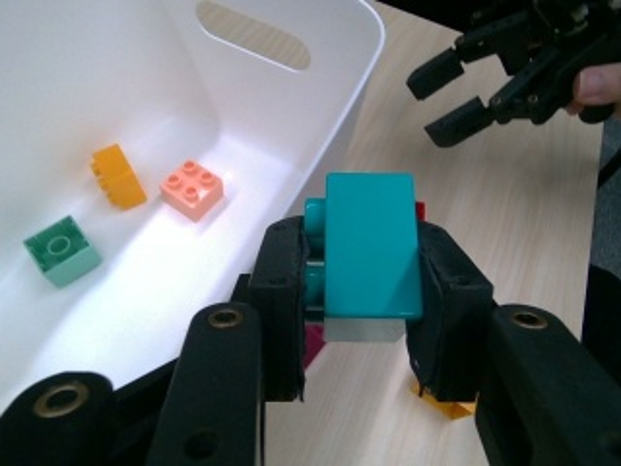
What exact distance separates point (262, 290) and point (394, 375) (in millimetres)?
223

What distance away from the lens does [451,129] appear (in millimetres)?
281

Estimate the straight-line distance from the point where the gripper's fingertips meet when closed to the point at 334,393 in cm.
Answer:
17.6

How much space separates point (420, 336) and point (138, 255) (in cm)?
24.8

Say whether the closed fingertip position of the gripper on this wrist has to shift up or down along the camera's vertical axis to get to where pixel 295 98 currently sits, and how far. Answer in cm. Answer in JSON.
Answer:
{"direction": "up", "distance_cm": 10.1}

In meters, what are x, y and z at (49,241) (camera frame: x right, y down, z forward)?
(-0.165, 0.006, 0.268)

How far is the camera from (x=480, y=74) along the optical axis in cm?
43.5

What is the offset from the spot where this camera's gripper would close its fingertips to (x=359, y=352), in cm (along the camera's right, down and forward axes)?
(2.1, 7.1, 16.5)

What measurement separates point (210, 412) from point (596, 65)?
29.2cm

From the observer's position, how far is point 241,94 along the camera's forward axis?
313 mm

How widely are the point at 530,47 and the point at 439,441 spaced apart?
271 mm

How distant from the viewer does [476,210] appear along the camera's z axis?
0.346 metres

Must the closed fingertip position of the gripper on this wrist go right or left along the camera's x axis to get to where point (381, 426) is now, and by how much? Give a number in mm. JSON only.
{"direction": "right", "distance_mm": 32}

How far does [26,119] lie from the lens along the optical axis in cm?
24.9

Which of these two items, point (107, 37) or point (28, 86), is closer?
point (28, 86)

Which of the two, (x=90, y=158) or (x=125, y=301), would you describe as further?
(x=90, y=158)

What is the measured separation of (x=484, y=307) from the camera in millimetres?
75

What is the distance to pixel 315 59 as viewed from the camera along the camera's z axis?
260mm

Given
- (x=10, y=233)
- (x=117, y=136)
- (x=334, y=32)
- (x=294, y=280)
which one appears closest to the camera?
(x=294, y=280)

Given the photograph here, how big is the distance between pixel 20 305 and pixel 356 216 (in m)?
0.259

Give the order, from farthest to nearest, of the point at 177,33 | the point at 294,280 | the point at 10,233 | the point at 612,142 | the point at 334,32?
the point at 612,142 → the point at 177,33 → the point at 10,233 → the point at 334,32 → the point at 294,280

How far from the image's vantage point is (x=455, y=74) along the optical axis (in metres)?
0.318

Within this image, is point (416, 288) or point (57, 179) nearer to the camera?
point (416, 288)

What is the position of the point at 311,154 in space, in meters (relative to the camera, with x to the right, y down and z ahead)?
(0.001, -0.060, 0.323)

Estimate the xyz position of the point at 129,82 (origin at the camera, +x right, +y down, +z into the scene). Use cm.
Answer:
(-13.0, -10.8, 30.4)

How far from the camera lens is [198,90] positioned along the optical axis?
329 mm

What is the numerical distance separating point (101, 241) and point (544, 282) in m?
0.326
